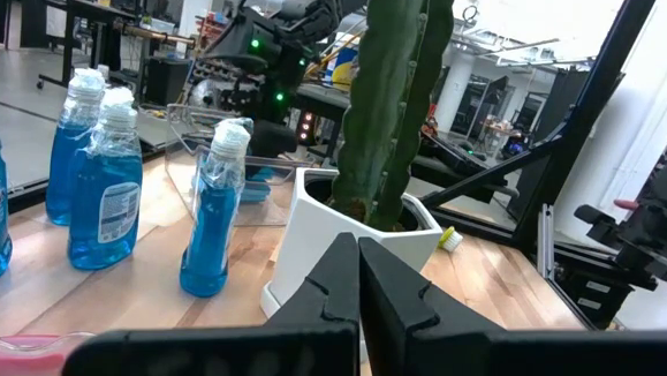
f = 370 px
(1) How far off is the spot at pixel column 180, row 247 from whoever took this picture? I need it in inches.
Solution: About 16.5 inches
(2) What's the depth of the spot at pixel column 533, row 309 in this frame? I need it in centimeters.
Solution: About 55.4 centimeters
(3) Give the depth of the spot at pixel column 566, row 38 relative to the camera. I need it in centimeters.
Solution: About 398.0 centimeters
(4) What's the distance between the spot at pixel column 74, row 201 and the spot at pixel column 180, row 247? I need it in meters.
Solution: About 0.119 meters
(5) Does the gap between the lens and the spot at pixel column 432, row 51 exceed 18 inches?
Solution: No
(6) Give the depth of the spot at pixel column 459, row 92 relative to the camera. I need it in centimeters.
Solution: About 430.9 centimeters
